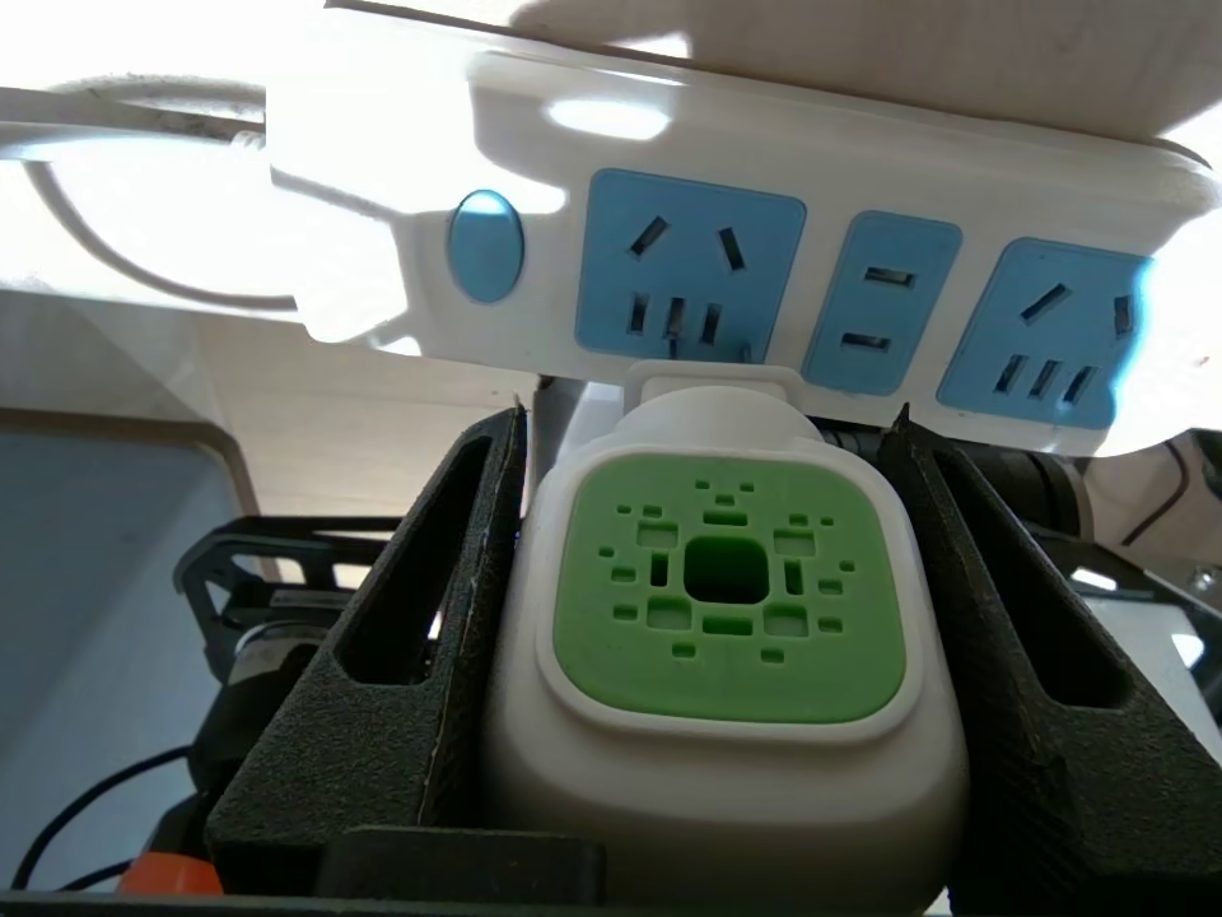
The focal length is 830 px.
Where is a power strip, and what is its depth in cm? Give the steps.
Pixel: (784, 256)
Endpoints: (273, 165), (1178, 305)
Span in the image = √((1178 - 273)² + (305 - 165)²) = 916 px
Real span ≈ 15.9 cm
Depth = focal length · real span / span in the image = 830 · 15.9 / 916 = 14.4 cm
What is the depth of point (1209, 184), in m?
0.139
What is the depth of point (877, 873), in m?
0.070
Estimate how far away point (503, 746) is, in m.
0.073
